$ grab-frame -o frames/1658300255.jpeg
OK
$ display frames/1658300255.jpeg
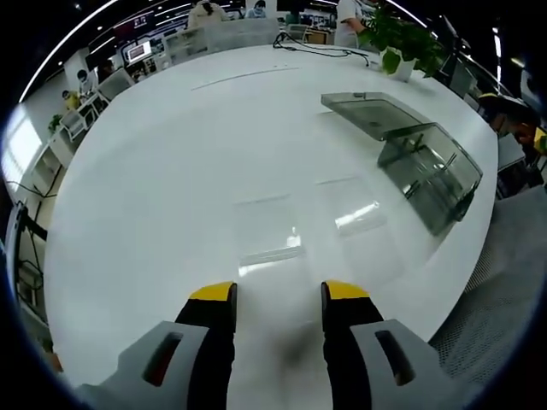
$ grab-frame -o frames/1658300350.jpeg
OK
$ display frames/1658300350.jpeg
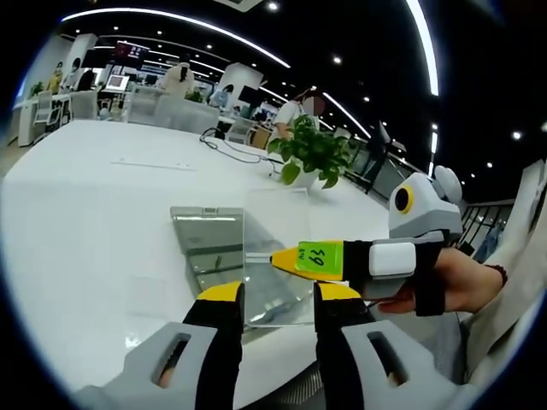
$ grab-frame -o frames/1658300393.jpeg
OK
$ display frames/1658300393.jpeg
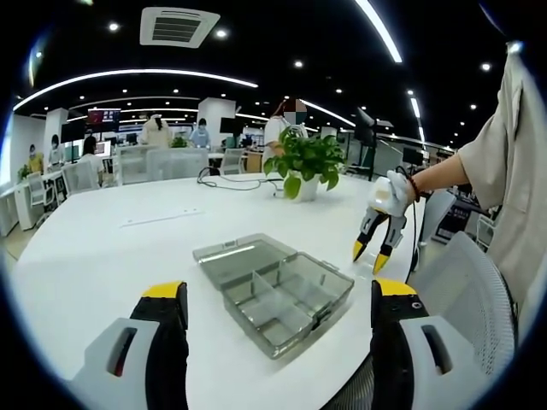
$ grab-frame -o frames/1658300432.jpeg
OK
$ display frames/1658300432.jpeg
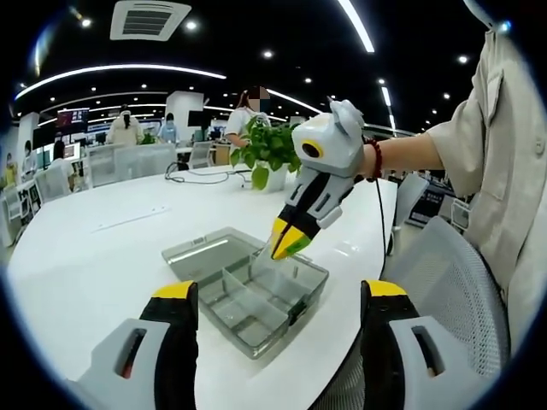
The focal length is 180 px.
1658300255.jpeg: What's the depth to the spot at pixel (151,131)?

approx. 24.5 centimetres

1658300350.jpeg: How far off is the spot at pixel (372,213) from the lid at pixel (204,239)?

approx. 110.2 centimetres

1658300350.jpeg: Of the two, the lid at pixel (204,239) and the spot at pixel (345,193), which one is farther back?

the spot at pixel (345,193)

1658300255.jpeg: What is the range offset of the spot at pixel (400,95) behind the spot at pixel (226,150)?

approx. 14.4 centimetres

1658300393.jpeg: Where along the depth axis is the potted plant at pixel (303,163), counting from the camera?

approx. 71.2 centimetres

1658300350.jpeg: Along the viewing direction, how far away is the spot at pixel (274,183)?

approx. 74.9 centimetres

